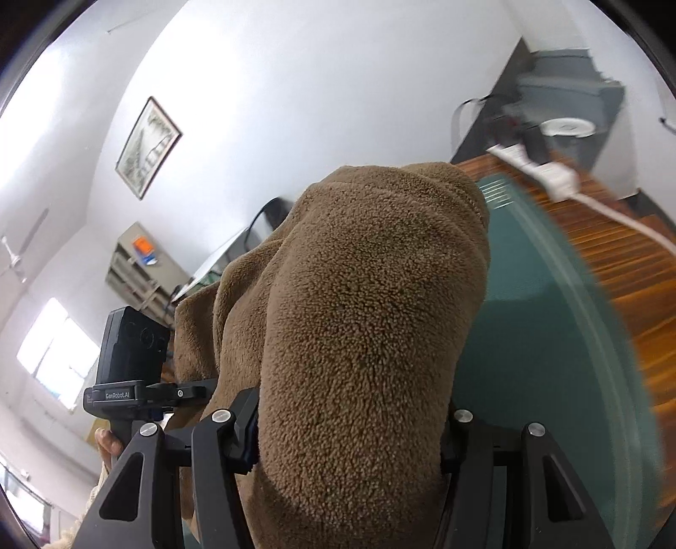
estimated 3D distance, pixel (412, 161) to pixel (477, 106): 0.67 m.
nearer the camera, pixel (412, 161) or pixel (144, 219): Pixel (412, 161).
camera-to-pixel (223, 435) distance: 0.07 m.
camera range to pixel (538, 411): 0.13 m.
